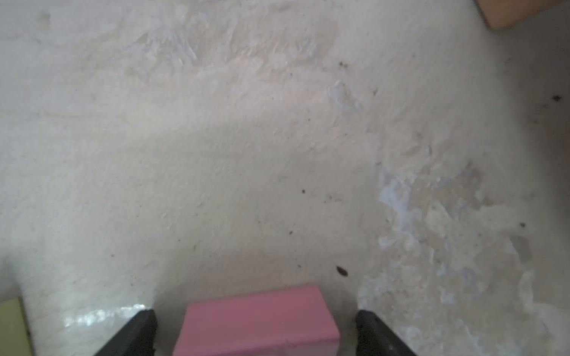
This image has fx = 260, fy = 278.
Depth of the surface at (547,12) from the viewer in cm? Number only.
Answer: 12.9
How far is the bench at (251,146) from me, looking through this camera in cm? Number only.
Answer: 10.5
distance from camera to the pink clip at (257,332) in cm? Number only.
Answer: 8.1
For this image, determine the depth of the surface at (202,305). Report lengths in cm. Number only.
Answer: 9.2
